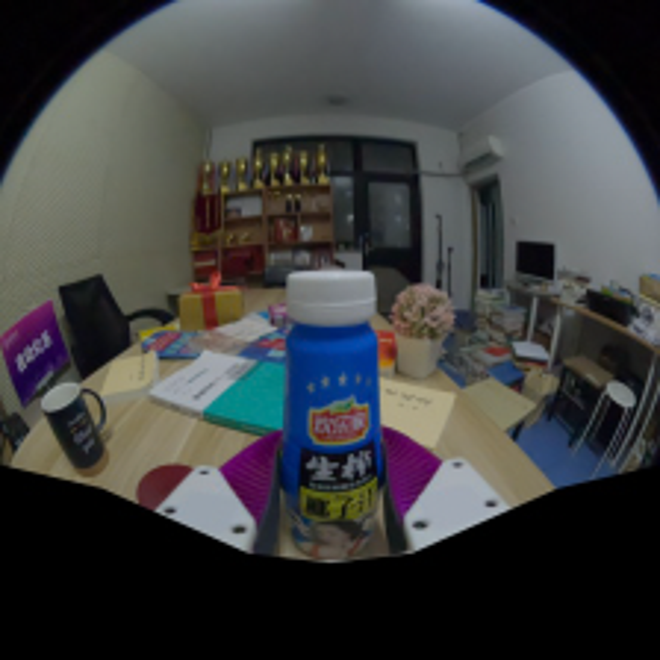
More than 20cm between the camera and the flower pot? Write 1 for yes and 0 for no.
1

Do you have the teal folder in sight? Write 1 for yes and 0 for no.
1

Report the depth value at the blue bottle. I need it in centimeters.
Roughly 9.3cm.

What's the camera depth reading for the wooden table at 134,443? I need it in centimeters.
24.5cm from the camera.

